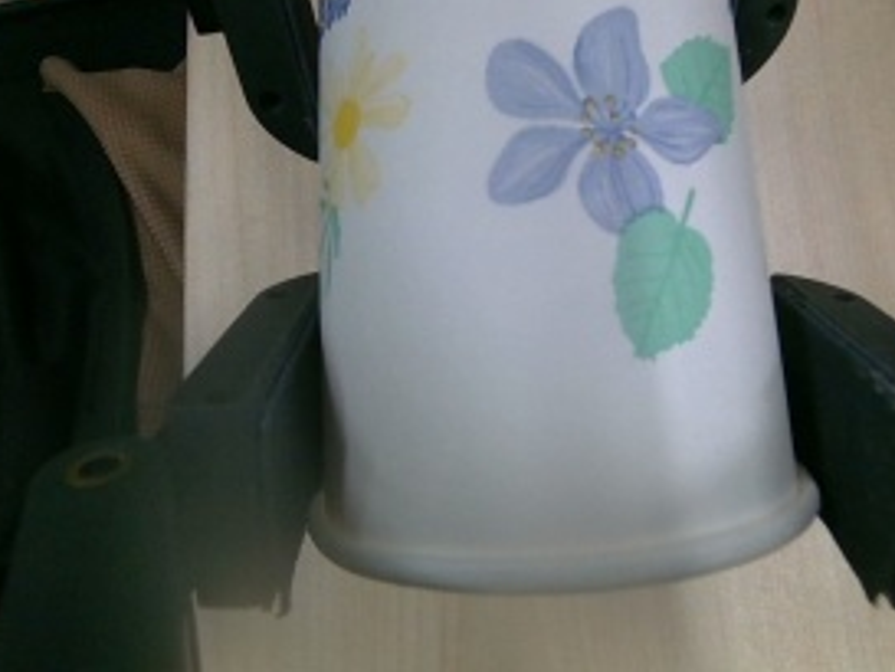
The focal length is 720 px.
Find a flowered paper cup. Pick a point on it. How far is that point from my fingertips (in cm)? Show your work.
Where the fingertips would meet: pixel (543, 319), depth ≈ 11.2 cm
Flowered paper cup: pixel (562, 450), depth ≈ 5.9 cm
Ahead = object depth - fingertip depth = 5.9 - 11.2 = -5.3 cm
Right of the fingertips ≈ -0.3 cm
Down from the fingertips ≈ 0.8 cm
Distance = sqrt(ahead^2 + right^2 + down^2) = sqrt((-5.3)^2 + (-0.3)^2 + 0.8^2) = 5.4 cm
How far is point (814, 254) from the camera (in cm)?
16.4
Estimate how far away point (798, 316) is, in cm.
7.9
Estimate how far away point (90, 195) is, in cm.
26.8
